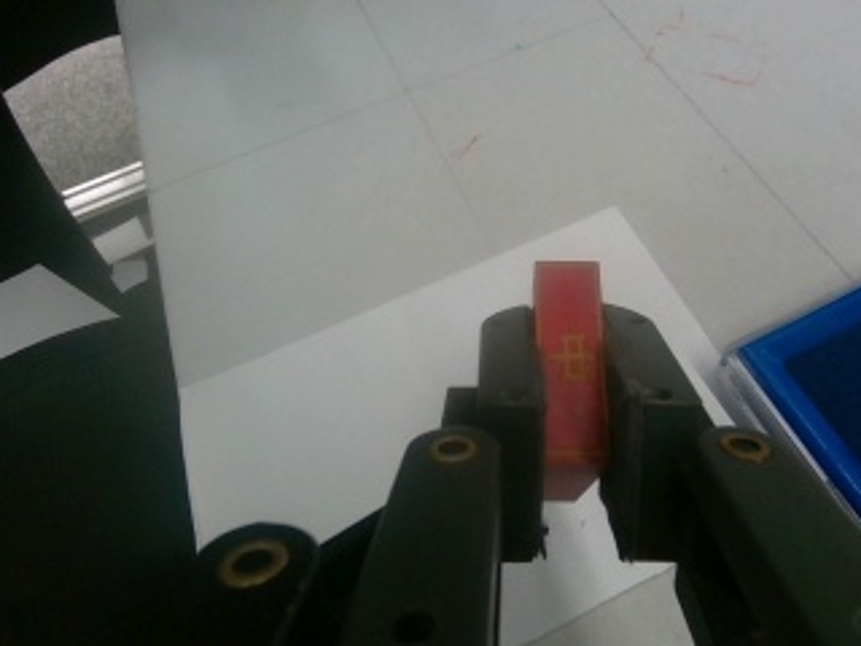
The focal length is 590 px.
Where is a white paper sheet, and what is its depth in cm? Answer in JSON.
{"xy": [302, 423], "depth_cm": 17.0}
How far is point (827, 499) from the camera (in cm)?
6.1
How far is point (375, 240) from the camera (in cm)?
19.9
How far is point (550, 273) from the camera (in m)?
0.10
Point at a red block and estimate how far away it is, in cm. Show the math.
Location: (569, 292)
Edge pixels: (566, 261), (576, 495)
Span in pixels = sqrt((576 - 566)^2 + (495 - 261)^2) = 234 px
True span: about 3.9 cm
Depth = focal length * true span / span in pixels = 590 * 3.9 / 234 = 9.8 cm
